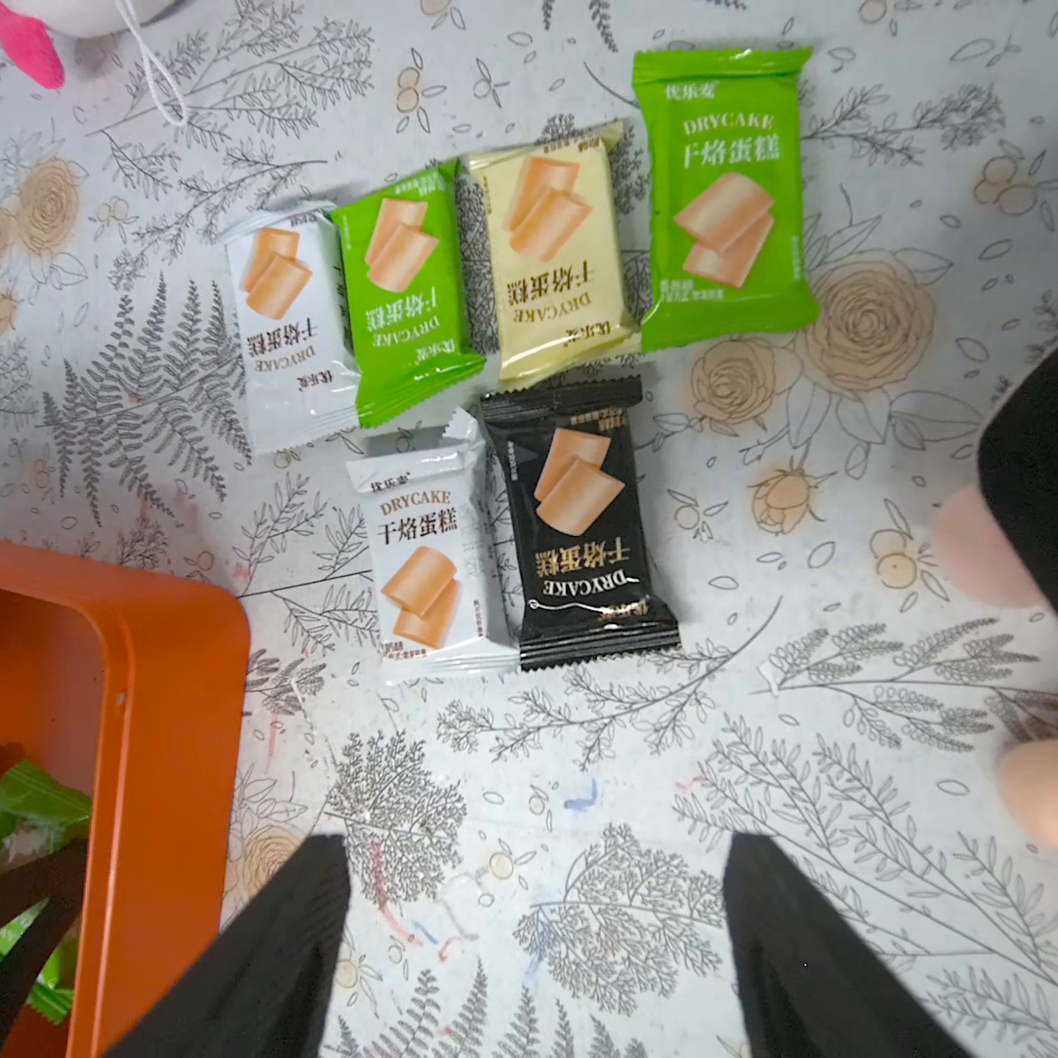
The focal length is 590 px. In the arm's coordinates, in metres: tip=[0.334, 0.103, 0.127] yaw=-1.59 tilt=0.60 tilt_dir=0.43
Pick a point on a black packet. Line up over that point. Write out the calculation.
Black packet: pixel (593, 611)
Where the gripper would land: (632, 714)
Offset right in the picture ≈ -0.011 m
Offset up in the picture ≈ 0.033 m
Picture right, in the arm's axes = (cos(yaw), sin(yaw)) = (cos(-1.59), sin(-1.59)) = (-0.019, -1.000)
Picture up, in the arm's axes = (-sin(yaw), cos(yaw)) = (1.000, -0.019)
Move = offset right · picture right + offset up · picture up = -0.011 · (-0.019, -1.000) + 0.033 · (1.000, -0.019) = (0.033, 0.010) m
Goal = tip + move = (0.334, 0.103) + (0.033, 0.010) = (0.367, 0.113) m
Distance to move = √(0.033² + 0.010²) = 0.034 m
Already lined up (within 0.02 m)? 0.034 ≥ 0.02, so no
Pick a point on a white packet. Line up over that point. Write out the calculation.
White packet: pixel (435, 570)
Where the gripper would land: (632, 714)
Offset right in the picture ≈ -0.067 m
Offset up in the picture ≈ 0.045 m
Picture right, in the arm's axes = (cos(yaw), sin(yaw)) = (cos(-1.59), sin(-1.59)) = (-0.019, -1.000)
Picture up, in the arm's axes = (-sin(yaw), cos(yaw)) = (1.000, -0.019)
Move = offset right · picture right + offset up · picture up = -0.067 · (-0.019, -1.000) + 0.045 · (1.000, -0.019) = (0.046, 0.066) m
Goal = tip + move = (0.334, 0.103) + (0.046, 0.066) = (0.380, 0.169) m
Distance to move = √(0.046² + 0.066²) = 0.080 m
Already lined up (within 0.02 m)? 0.080 ≥ 0.02, so no
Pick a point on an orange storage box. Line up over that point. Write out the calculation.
Orange storage box: pixel (64, 663)
Where the gripper would land: (632, 714)
Offset right in the picture ≈ -0.261 m
Offset up in the picture ≈ 0.003 m
Picture right, in the arm's axes = (cos(yaw), sin(yaw)) = (cos(-1.59), sin(-1.59)) = (-0.019, -1.000)
Picture up, in the arm's axes = (-sin(yaw), cos(yaw)) = (1.000, -0.019)
Move = offset right · picture right + offset up · picture up = -0.261 · (-0.019, -1.000) + 0.003 · (1.000, -0.019) = (0.008, 0.261) m
Goal = tip + move = (0.334, 0.103) + (0.008, 0.261) = (0.342, 0.364) m
Distance to move = √(0.008² + 0.261²) = 0.261 m
Already lined up (within 0.02 m)? 0.261 ≥ 0.02, so no
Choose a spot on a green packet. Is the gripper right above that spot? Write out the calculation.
Green packet: pixel (729, 284)
Where the gripper would land: (632, 714)
Offset right in the picture ≈ 0.033 m
Offset up in the picture ≈ 0.126 m
Picture right, in the arm's axes = (cos(yaw), sin(yaw)) = (cos(-1.59), sin(-1.59)) = (-0.019, -1.000)
Picture up, in the arm's axes = (-sin(yaw), cos(yaw)) = (1.000, -0.019)
Move = offset right · picture right + offset up · picture up = 0.033 · (-0.019, -1.000) + 0.126 · (1.000, -0.019) = (0.125, -0.035) m
Goal = tip + move = (0.334, 0.103) + (0.125, -0.035) = (0.459, 0.068) m
Distance to move = √(0.125² + (-0.035)²) = 0.130 m
Lined up (within 0.02 m)? 0.130 ≥ 0.02, so no
